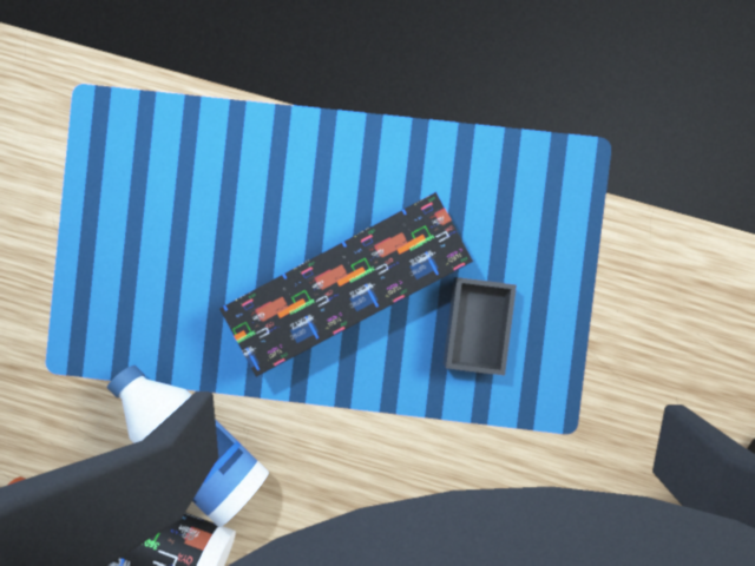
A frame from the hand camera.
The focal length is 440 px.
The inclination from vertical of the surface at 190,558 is 50°.
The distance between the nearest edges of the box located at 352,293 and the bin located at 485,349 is 0.7 cm.
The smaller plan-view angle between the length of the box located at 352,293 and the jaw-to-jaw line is 29°.
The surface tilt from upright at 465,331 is 90°.
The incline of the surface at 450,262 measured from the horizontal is 0°.
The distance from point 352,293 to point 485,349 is 14.5 cm.
